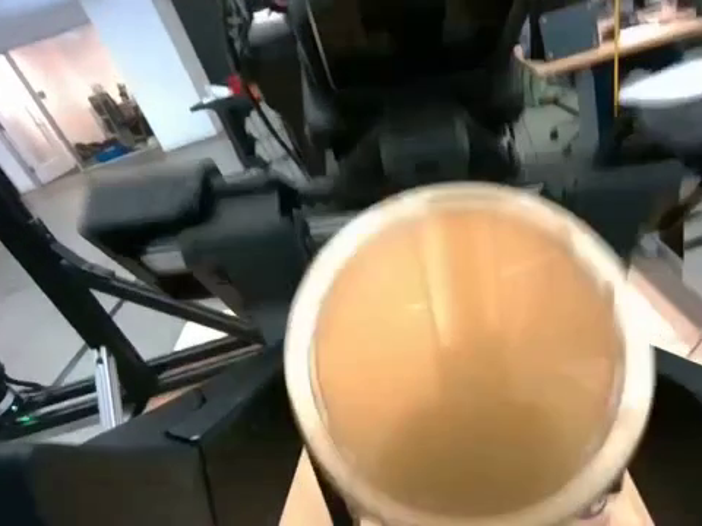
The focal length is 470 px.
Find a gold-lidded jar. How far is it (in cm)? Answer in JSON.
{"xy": [470, 358], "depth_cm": 8.6}
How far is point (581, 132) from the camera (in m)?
2.606
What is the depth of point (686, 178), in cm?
13.0
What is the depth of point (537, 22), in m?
1.956
